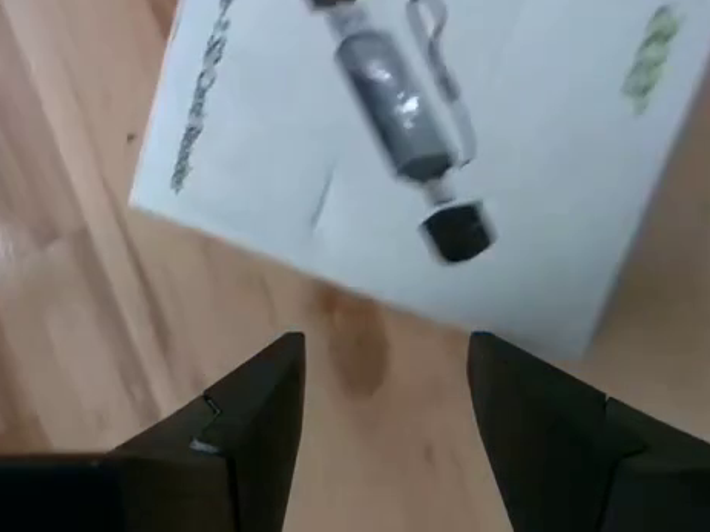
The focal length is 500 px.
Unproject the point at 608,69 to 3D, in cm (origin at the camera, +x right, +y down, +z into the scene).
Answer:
(5.1, -4.0, 10.1)

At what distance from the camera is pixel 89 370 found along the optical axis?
0.151m

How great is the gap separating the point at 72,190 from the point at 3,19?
0.181ft

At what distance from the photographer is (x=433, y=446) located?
0.130 meters

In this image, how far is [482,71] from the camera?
0.105m

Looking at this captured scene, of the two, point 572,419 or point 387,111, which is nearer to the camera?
point 572,419

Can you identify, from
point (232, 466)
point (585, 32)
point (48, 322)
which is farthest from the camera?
point (48, 322)

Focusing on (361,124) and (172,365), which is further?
(172,365)

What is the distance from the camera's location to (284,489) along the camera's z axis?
0.088 metres

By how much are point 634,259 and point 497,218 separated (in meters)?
0.036

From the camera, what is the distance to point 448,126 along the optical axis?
108mm

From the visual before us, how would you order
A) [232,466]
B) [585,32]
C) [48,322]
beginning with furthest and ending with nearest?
[48,322] > [585,32] > [232,466]

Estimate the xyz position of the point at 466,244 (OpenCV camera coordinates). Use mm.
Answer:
(25, -5, 110)

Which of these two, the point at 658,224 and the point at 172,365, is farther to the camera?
the point at 172,365

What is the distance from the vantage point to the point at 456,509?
0.427 feet

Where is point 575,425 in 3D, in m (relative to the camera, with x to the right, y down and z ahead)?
(0.029, 0.021, 0.065)

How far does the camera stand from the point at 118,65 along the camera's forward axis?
139 mm

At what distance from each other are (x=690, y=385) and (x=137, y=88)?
0.162 metres

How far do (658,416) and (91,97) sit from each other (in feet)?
0.566

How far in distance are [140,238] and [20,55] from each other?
0.217 feet

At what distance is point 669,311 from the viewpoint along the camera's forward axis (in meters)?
0.115

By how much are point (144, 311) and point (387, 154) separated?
0.281ft

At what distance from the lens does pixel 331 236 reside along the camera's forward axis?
11.7 cm
